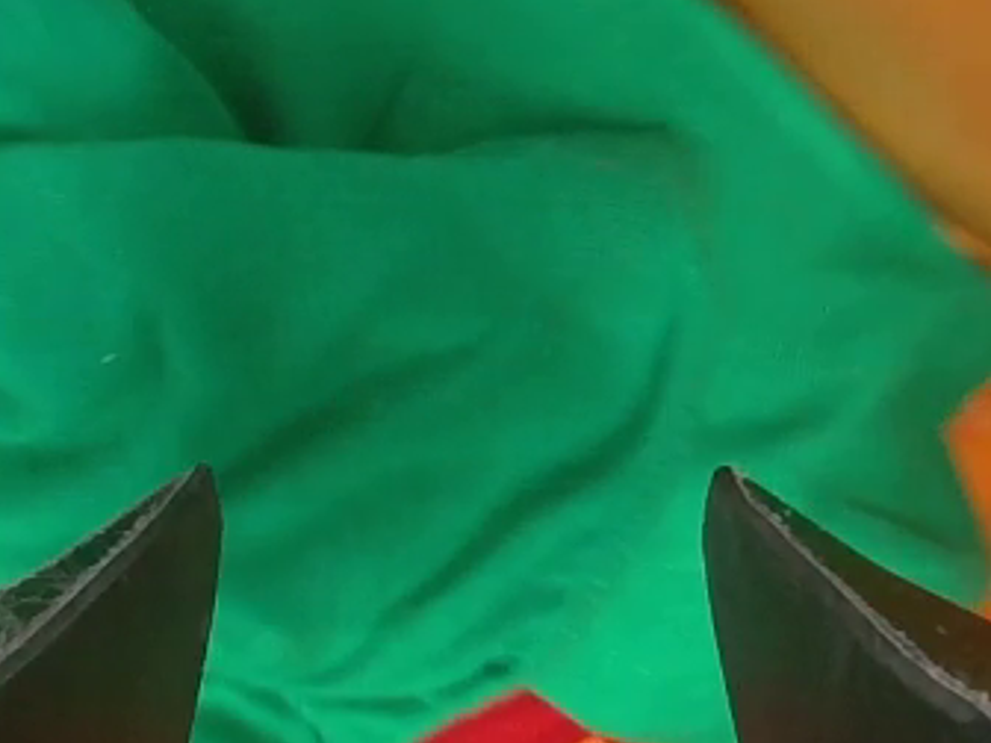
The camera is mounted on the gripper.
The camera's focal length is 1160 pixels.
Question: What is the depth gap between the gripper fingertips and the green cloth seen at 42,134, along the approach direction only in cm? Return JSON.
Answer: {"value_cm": 4.3}

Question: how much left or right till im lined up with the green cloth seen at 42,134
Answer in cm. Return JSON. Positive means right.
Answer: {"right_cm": -5.7}

